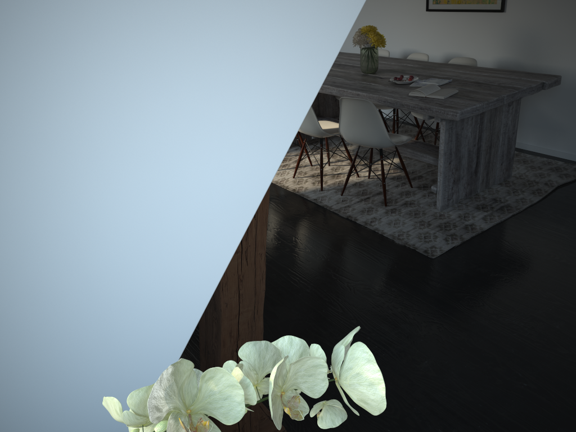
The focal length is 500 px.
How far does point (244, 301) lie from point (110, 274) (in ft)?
2.92

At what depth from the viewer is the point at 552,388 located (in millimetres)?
2012

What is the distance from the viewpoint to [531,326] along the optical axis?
7.71 ft

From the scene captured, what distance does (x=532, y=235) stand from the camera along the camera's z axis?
308 centimetres

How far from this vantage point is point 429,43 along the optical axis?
487 cm

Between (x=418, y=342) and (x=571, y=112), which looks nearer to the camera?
(x=418, y=342)

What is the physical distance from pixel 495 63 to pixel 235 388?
471 centimetres

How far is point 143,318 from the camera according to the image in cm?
64

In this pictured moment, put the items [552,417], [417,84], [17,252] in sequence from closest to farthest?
[17,252] < [552,417] < [417,84]

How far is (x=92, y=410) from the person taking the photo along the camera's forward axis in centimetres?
64

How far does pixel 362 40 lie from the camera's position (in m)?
3.88

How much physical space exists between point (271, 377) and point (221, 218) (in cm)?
38

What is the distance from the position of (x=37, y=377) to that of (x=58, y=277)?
0.42ft

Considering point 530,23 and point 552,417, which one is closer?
point 552,417

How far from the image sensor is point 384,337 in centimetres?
236

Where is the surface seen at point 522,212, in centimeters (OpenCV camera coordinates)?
(158, -2, 337)

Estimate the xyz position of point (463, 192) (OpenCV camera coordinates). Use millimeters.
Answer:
(1251, -170, 3550)

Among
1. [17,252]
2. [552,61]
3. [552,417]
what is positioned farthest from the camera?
[552,61]

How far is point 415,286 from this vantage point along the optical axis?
2715mm

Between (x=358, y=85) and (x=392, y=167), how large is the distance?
2.88ft

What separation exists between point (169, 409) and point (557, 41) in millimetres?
4468

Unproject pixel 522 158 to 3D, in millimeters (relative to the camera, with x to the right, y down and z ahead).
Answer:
(1984, -487, 4215)

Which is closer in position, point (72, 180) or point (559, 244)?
point (72, 180)
